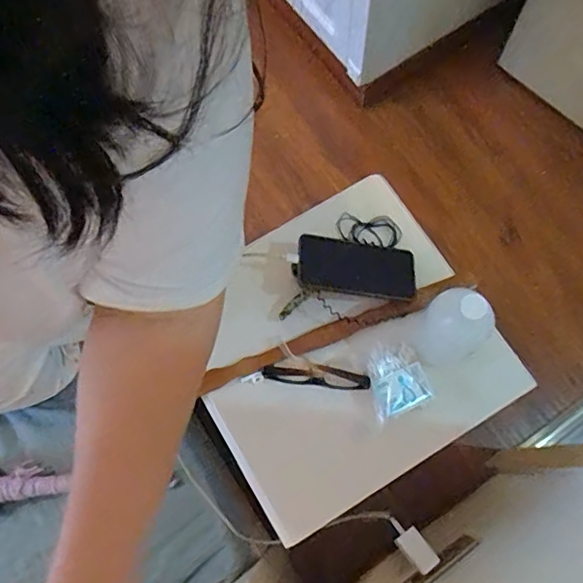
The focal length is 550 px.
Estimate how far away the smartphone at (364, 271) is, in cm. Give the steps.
Edge pixels: (298, 259), (415, 279)
True span across the view ≈ 15.9 cm
Span in the image = √((415 − 298)² + (279 − 259)²) = 119 px
Distance = focal length × true span ÷ span in the image = 550 × 15.9 ÷ 119 = 73.5 cm
